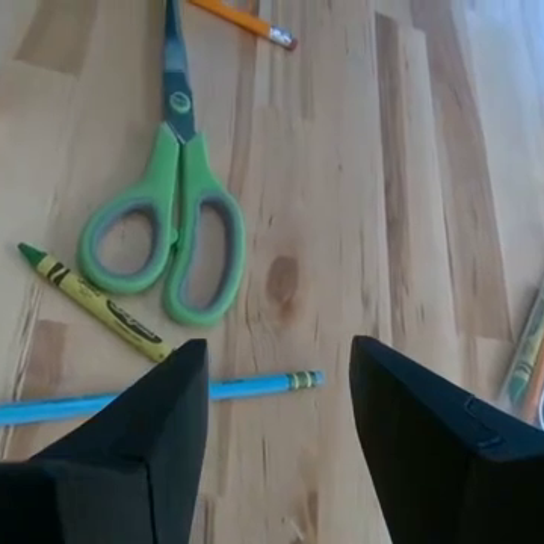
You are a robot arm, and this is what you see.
Question: If you had to nudge the blue pencil at (41,411) into the gripper's reach, which direction, left or right, in the camera frame would you nudge it?
Answer: Right

Question: Would rotating the camera to the left push the yellow-green crayon at (92,302) further from the centre of view?
Answer: No

Question: If the photo is cropped starting at the upper edge, would the yellow-green crayon at (92,302) be removed before the blue pencil at (41,411)?
Answer: Yes

